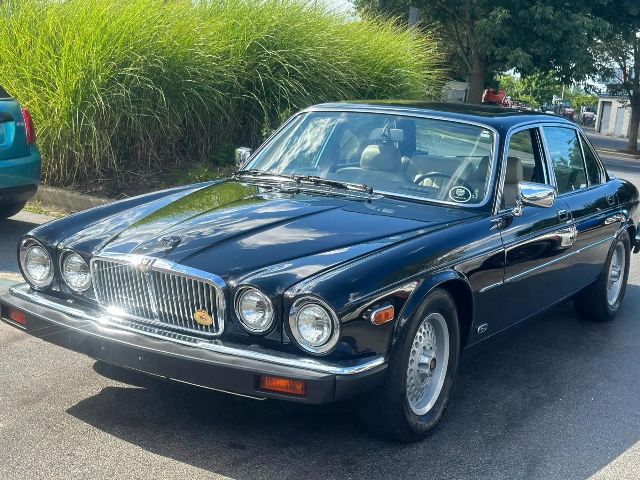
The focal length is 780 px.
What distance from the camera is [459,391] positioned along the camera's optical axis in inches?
173

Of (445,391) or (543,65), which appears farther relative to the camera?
(543,65)

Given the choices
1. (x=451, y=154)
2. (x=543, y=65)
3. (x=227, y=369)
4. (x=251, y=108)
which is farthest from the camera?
(x=543, y=65)

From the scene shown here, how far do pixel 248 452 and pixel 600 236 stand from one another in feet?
10.7

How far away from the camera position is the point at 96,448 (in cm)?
339

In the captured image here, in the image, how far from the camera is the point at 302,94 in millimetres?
10718

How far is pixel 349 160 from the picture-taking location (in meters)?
4.69

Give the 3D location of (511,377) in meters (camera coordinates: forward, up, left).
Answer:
(4.69, -0.82, -1.15)

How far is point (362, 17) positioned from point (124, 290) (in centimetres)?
1162

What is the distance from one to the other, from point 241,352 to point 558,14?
20498mm

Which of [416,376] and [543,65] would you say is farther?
[543,65]

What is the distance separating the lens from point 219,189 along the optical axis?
15.0 feet

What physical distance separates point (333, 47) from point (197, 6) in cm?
204

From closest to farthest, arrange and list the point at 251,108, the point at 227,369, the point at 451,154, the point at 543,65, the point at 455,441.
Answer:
the point at 227,369 → the point at 455,441 → the point at 451,154 → the point at 251,108 → the point at 543,65

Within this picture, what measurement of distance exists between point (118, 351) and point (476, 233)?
187 cm

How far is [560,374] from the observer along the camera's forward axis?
4.81 m

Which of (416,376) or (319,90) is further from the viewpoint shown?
(319,90)

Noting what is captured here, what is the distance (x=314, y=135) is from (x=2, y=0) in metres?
7.61

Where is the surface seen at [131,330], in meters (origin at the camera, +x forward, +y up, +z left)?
(3.38, -0.39, 0.82)

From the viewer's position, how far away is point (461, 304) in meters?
3.89

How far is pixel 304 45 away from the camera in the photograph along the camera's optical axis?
11.0m

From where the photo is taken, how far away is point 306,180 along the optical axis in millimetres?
4607

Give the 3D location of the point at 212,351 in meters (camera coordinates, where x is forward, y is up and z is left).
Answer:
(3.18, -0.45, 0.44)
